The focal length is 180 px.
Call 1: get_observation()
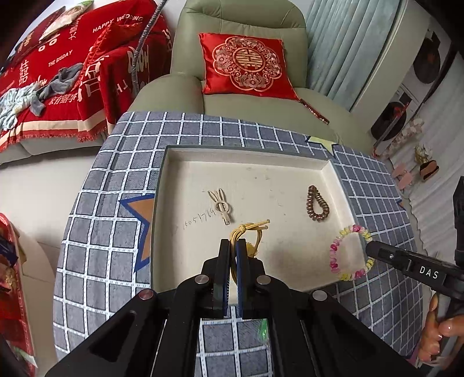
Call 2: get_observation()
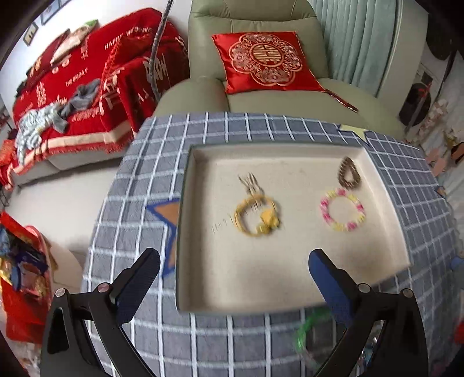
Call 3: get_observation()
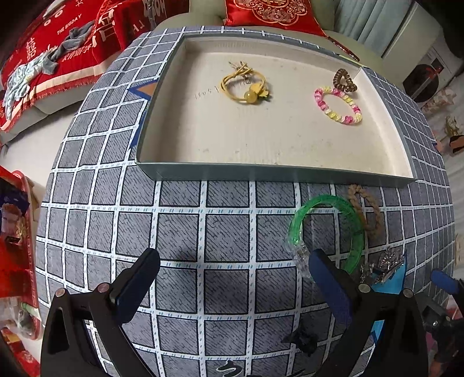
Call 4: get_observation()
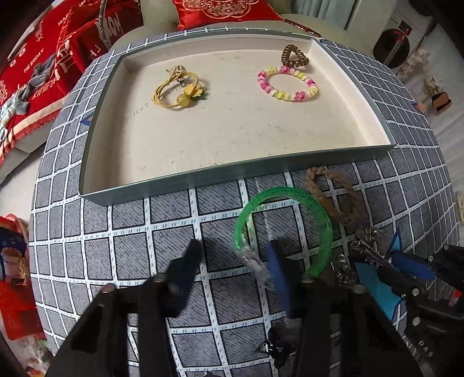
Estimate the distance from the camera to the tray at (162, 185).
approximately 0.118m

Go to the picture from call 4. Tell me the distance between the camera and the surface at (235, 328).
approximately 0.110m

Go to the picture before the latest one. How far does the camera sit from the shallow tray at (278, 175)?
approximately 0.133m

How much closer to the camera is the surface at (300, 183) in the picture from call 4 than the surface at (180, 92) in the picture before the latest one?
0.025m

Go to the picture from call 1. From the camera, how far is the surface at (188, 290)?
approximately 0.072m

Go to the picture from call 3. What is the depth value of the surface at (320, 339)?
approximately 0.113m

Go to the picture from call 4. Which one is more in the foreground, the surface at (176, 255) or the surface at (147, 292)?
the surface at (147, 292)

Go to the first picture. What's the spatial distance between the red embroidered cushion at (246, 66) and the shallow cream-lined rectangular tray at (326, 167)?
approximately 0.576m

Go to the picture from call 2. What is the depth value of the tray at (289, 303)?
approximately 0.161m

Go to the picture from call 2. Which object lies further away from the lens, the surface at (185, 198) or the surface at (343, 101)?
the surface at (343, 101)

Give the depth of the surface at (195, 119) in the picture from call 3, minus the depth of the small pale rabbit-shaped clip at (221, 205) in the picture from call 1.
-0.082m

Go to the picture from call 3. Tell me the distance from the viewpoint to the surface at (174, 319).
approximately 0.114m

